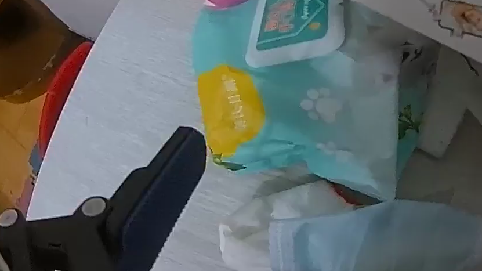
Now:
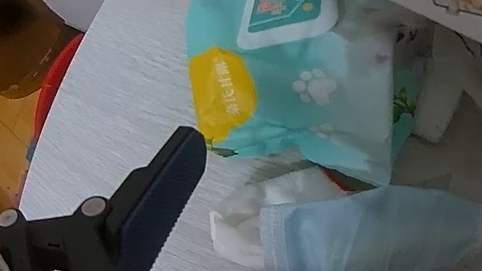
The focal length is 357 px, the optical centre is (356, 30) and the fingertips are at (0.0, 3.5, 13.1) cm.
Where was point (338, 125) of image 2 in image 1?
[344, 141]
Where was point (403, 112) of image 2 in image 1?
[408, 128]
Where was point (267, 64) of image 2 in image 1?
[274, 82]
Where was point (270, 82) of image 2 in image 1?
[278, 100]
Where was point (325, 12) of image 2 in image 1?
[332, 31]
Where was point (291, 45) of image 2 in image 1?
[298, 63]
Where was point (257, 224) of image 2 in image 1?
[266, 237]
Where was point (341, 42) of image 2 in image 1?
[348, 61]
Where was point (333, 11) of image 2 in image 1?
[340, 30]
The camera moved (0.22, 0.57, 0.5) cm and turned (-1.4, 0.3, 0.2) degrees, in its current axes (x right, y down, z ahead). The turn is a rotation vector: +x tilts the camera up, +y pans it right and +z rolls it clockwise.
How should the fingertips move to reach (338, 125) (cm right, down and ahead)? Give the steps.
Same point in image 1: (344, 141)
Lens distortion: small
Corrected for the turn = (344, 141) rotated by (1.4, -0.3, -0.2) degrees = (343, 132)
Parallax in y = 132 − 125 = 7 px, too small to triangulate
Depth ≈ 18.1 cm
Right of the camera = (x − centre x) × depth / focal length = (338 − 356) × 18.1 / 357 = -0.9 cm
Down from the camera = (y − centre y) × depth / focal length = (125 − 30) × 18.1 / 357 = 4.8 cm
Offset = (right, down, depth) − fingertips = (-0.9, 4.8, 18.1) − (0.0, 3.5, 13.1) = (-0.9, 1.3, 5.0) cm
If I closed now, would that point be between the fingertips? no
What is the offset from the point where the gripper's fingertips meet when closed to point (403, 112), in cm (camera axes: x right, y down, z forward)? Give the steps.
Same point in image 1: (408, 128)
Lens distortion: small
Corrected for the turn = (408, 128) rotated by (1.4, -0.3, -0.2) degrees = (406, 118)
Parallax in y = 118 − 112 = 6 px, too small to triangulate
Depth ≈ 20.8 cm
Right of the camera ≈ 2.9 cm
Down from the camera ≈ 4.9 cm
Offset = (right, down, depth) − fingertips = (2.9, 4.9, 20.8) − (0.0, 3.5, 13.1) = (2.9, 1.4, 7.7) cm
If I closed now, would that point be between the fingertips? no
